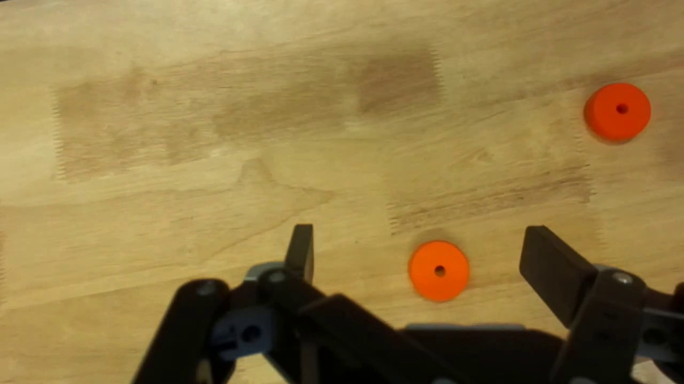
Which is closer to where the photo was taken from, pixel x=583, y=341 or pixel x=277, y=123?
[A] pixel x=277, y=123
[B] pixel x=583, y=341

[B]

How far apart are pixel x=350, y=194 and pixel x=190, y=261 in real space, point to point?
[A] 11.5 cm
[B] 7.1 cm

[A]

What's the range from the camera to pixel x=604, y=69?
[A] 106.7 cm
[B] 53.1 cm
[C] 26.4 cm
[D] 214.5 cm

[C]

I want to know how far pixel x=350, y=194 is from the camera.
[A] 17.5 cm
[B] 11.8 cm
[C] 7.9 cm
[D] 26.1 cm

[D]

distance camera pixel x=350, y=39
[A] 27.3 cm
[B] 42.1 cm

[A]

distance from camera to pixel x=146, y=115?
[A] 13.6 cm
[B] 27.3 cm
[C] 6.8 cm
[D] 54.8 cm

[B]

